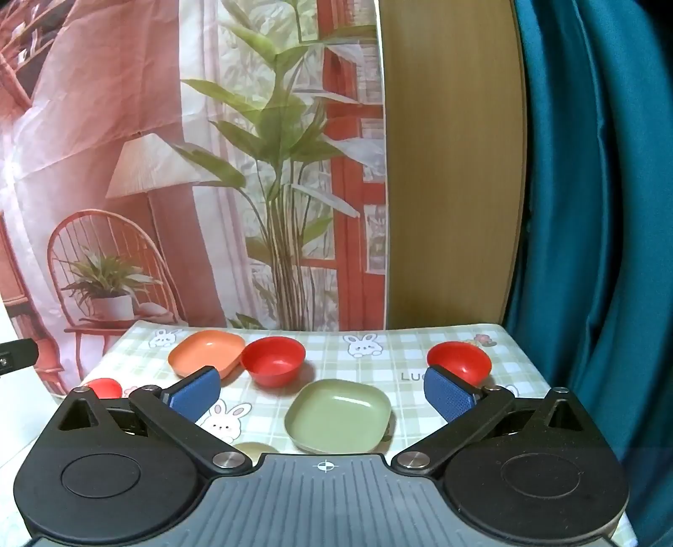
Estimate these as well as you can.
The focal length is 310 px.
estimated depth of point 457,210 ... 24.4 in
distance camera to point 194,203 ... 24.1 in
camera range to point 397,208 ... 24.9 in
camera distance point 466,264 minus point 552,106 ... 9.8 in
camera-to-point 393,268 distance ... 27.0 in
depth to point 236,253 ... 26.7 in
